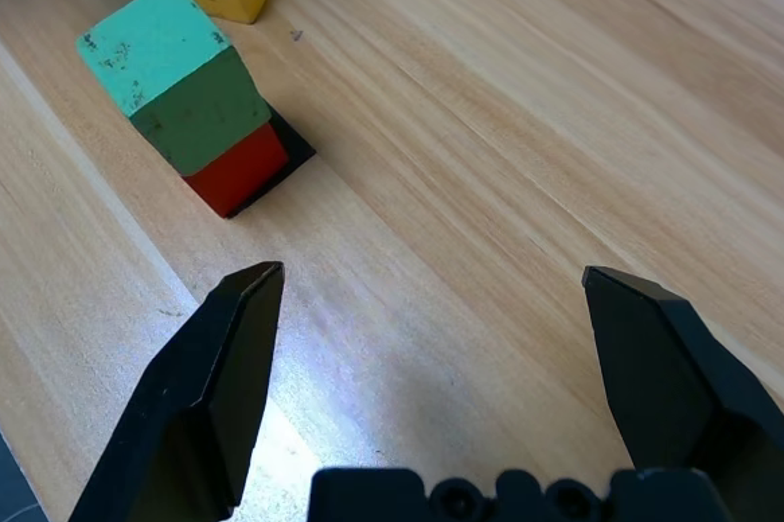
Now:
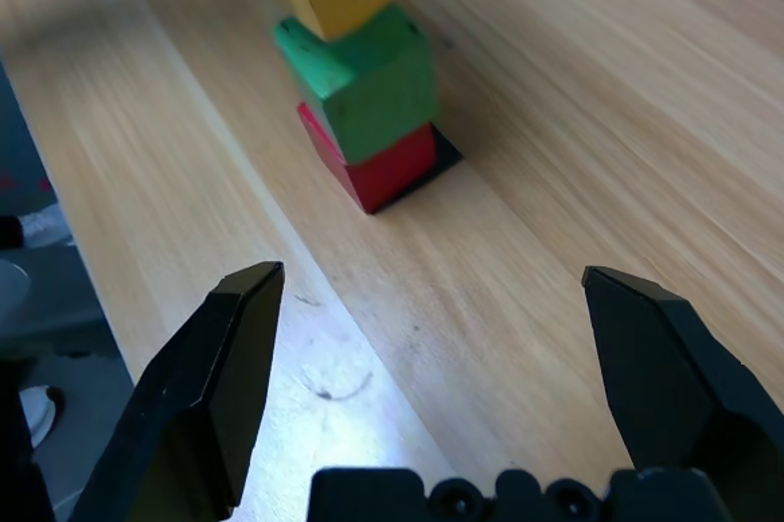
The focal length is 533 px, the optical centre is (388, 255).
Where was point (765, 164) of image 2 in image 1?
[593, 136]
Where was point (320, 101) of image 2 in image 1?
[129, 119]
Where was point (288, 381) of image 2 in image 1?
hidden
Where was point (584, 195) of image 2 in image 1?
[431, 180]
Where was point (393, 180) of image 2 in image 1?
[242, 183]
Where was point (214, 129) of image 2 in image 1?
[60, 142]
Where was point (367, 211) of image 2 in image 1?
[223, 216]
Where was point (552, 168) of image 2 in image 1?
[400, 156]
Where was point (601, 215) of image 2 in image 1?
[448, 199]
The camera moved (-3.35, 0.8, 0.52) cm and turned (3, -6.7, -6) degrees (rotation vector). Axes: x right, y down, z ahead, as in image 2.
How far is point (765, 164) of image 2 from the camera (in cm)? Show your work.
Match in image 1: (593, 136)
Lens distortion: small
With the camera's turn undone = (593, 136) rotated by (-3, 6.7, 6) degrees = (676, 186)
Disparity in x = 676 − 765 = -89 px
Pixels from centre = 676 − 388 = 288 px
Depth = (focal length × move right − pixels from centre × move ahead) ÷ disparity = (533 × (-3.35) − 288 × 0.52) ÷ (-89) = (-1785.55 − 149.76) ÷ (-89) = -1935.31 ÷ (-89) = 21.7 cm
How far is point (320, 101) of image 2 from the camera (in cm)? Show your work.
Match in image 1: (129, 119)
Lens distortion: small
With the camera's turn undone = (129, 119) rotated by (-3, 6.7, 6) degrees = (218, 132)
Disparity in x = 218 − 320 = -102 px
Pixels from centre = 218 − 388 = -170 px
Depth = (focal length × move right − pixels from centre × move ahead) ÷ disparity = (533 × (-3.35) − (-170) × 0.52) ÷ (-102) = (-1785.55 − (-88.4)) ÷ (-102) = -1697.15 ÷ (-102) = 16.6 cm
